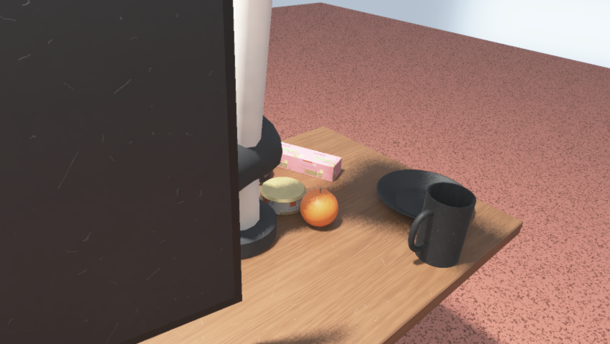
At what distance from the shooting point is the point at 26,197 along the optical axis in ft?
1.050

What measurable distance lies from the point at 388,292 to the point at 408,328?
5.5 cm

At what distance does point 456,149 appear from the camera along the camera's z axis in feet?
8.276

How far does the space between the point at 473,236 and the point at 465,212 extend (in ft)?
0.481

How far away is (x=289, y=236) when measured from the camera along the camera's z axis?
2.414 feet

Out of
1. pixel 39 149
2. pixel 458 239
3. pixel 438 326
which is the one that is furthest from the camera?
pixel 438 326

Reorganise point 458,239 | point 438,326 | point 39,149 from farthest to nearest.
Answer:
1. point 438,326
2. point 458,239
3. point 39,149

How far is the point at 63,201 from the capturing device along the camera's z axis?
1.102ft

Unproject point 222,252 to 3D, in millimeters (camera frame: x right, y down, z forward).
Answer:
(-84, 82, 448)

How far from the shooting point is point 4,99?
28.5 centimetres

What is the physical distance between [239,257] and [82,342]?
0.536 ft

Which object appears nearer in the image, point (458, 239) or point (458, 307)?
point (458, 239)

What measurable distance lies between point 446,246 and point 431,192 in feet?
0.283

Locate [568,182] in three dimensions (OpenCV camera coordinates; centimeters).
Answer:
(134.9, 5.2, 225.5)

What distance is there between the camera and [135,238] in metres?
0.385

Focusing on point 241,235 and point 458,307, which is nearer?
point 241,235

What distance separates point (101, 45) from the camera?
0.301 metres

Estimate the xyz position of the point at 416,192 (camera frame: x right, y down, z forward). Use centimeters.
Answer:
(22.2, 4.0, 87.0)

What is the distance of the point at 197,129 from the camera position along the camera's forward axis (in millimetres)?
369

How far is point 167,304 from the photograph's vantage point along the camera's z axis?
1.442 feet

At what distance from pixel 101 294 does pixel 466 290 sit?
141.4 cm

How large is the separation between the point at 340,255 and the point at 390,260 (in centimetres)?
8.0
